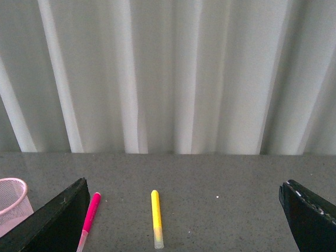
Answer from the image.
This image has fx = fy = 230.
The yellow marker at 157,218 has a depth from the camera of 43 cm.
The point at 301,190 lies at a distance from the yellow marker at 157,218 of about 38 cm.
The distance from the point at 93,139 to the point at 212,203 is 37 cm.
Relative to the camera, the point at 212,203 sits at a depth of 48 cm.
